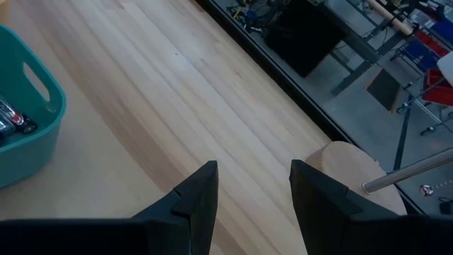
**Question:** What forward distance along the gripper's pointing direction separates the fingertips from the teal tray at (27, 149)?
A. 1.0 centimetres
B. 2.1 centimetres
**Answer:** B

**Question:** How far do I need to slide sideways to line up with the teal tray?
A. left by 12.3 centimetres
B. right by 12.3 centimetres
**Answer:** A

